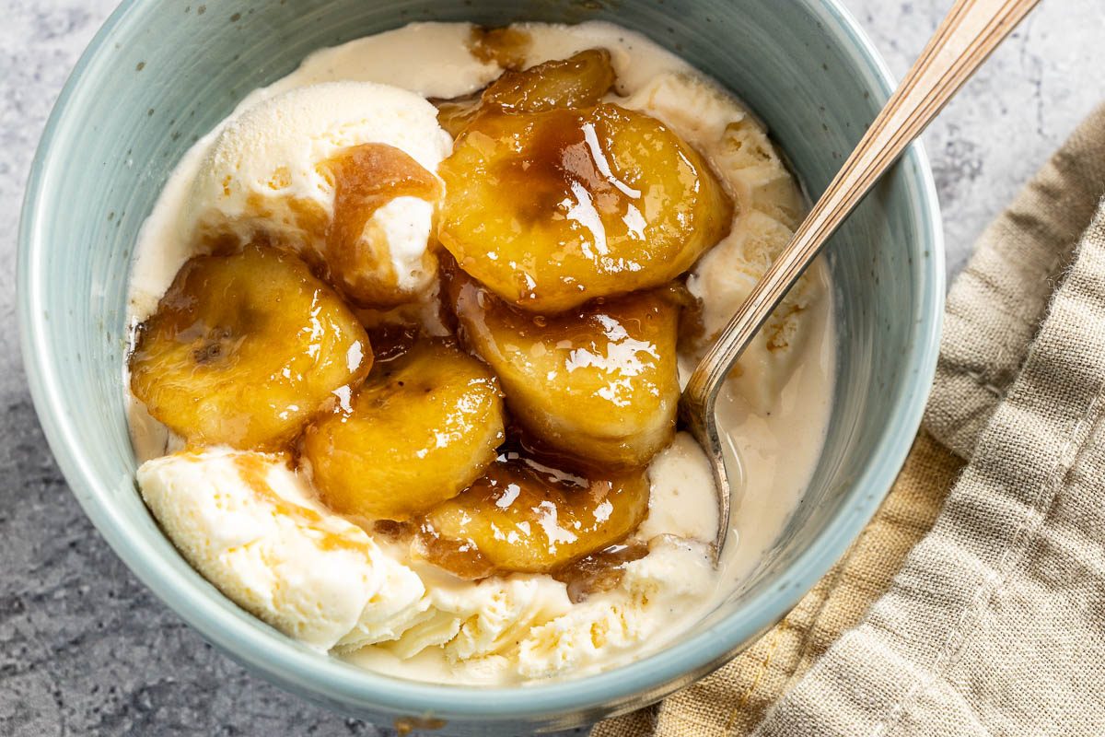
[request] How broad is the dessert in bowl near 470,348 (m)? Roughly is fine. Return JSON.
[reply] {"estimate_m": 0.10}
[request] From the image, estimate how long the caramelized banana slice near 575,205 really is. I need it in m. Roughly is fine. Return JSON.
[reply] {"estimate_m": 0.04}
